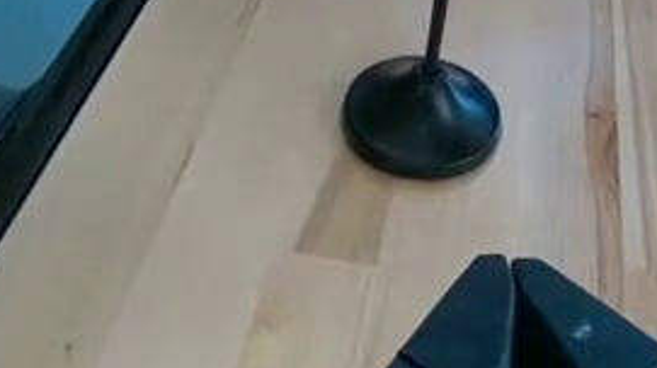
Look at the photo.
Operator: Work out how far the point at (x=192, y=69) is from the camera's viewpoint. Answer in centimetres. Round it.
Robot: 36 centimetres
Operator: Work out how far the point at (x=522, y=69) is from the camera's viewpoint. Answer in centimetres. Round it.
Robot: 37 centimetres
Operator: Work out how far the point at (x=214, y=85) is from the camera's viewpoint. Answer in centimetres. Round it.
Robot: 35 centimetres
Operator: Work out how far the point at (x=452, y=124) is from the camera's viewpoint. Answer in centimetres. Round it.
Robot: 32 centimetres
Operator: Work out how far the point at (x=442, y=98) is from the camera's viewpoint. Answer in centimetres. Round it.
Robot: 32 centimetres
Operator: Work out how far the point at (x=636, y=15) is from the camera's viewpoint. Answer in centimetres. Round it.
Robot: 40 centimetres
